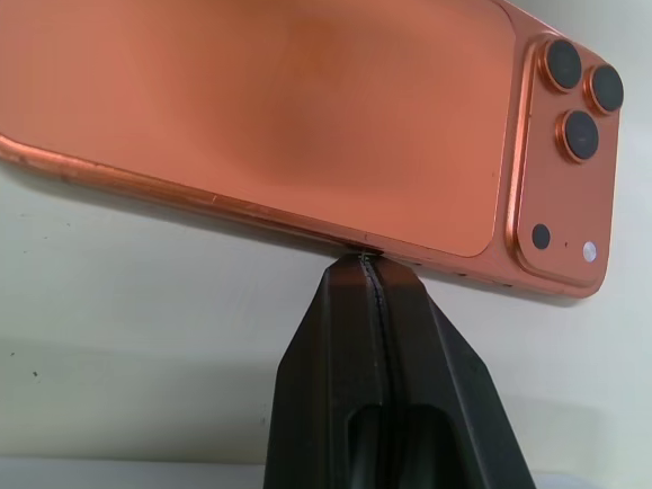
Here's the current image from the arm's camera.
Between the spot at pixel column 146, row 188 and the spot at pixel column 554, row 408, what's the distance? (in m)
Somewhere around 0.123 m.
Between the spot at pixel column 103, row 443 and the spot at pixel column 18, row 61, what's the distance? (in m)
Somewhere around 0.069 m.
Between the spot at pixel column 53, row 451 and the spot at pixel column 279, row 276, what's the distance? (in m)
Somewhere around 0.052 m.
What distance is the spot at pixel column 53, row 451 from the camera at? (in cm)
About 8.0 cm from the camera.
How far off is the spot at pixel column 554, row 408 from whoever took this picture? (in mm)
Looks like 127 mm.
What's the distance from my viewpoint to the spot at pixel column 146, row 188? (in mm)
Close to 81 mm.
